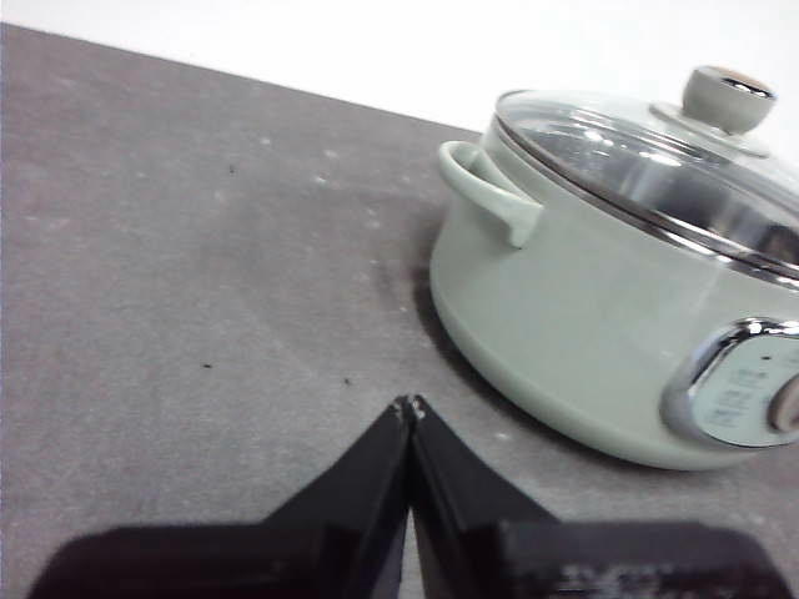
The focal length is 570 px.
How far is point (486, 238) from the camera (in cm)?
30.6
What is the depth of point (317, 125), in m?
0.648
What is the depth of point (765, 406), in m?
0.270
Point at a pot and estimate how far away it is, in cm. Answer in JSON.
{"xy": [614, 265], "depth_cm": 25.9}
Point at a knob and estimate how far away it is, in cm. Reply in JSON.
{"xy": [722, 99], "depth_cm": 29.5}
